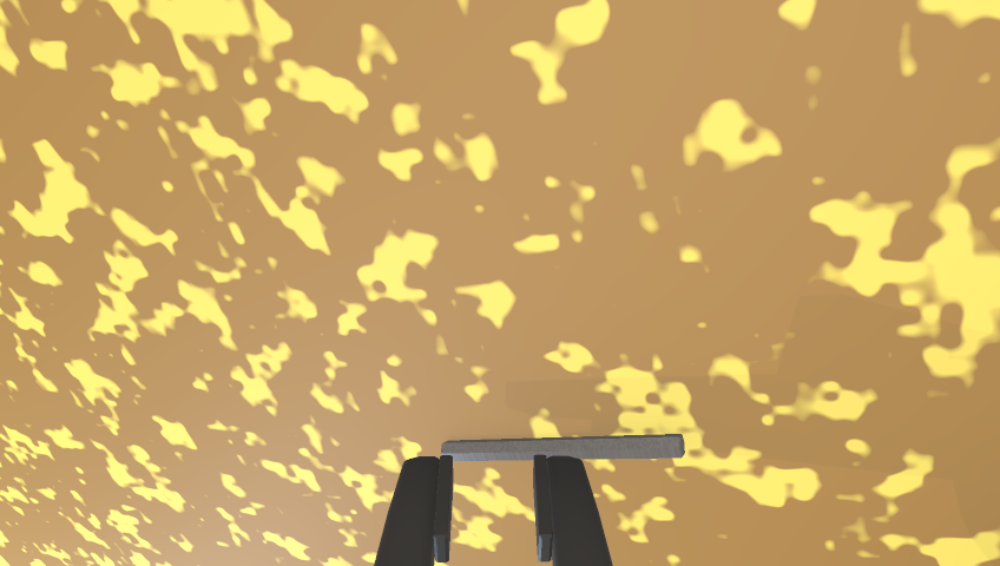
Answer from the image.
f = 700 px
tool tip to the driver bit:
2 cm.
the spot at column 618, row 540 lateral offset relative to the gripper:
3 cm to the right.
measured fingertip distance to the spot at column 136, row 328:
10 cm.
